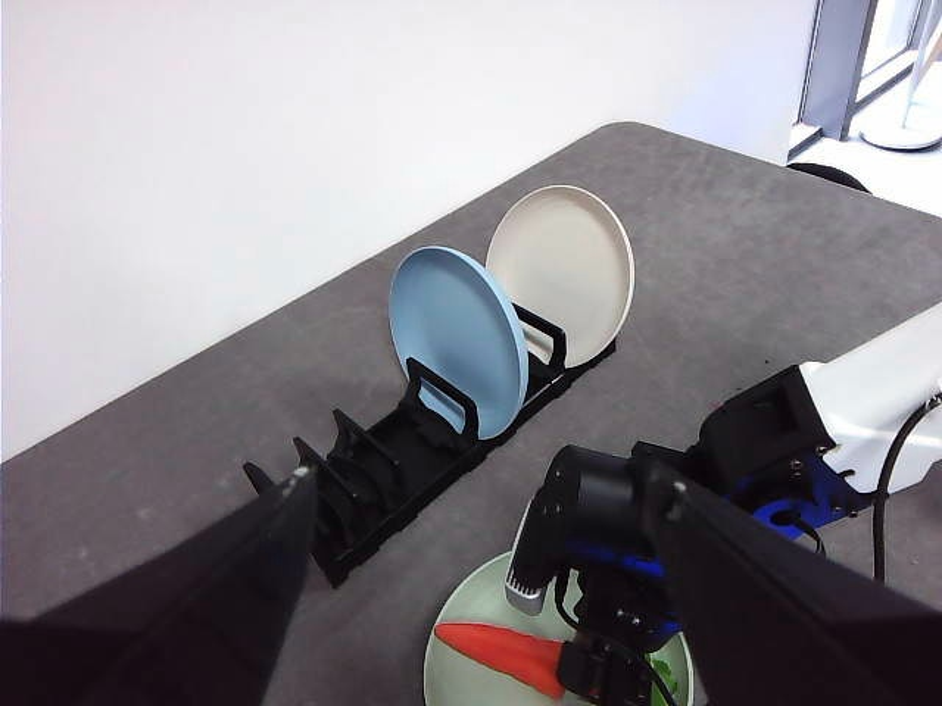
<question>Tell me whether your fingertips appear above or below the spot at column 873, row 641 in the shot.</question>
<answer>above</answer>
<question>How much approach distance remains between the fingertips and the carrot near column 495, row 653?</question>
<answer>29 cm</answer>
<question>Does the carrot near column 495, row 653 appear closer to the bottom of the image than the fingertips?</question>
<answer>yes</answer>
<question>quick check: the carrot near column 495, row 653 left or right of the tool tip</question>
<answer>right</answer>
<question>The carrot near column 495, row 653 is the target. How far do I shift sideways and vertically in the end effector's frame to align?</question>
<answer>right by 1 cm; down by 33 cm</answer>
